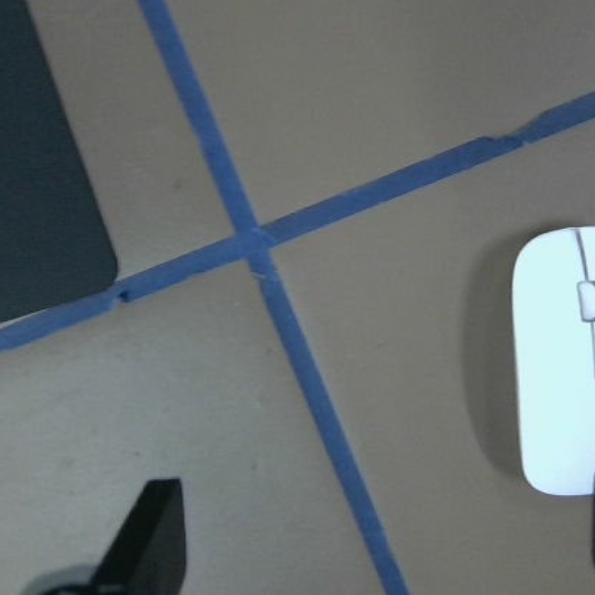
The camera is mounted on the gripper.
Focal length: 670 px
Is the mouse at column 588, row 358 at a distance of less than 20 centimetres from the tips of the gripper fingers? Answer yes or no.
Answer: yes
